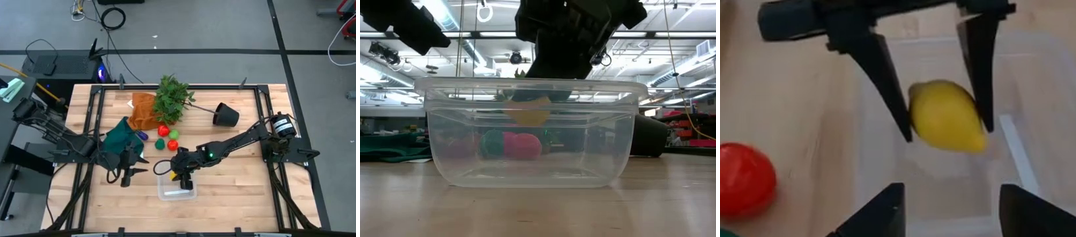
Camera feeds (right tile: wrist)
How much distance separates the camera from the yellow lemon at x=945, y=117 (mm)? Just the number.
234
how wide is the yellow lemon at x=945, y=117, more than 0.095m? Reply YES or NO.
NO
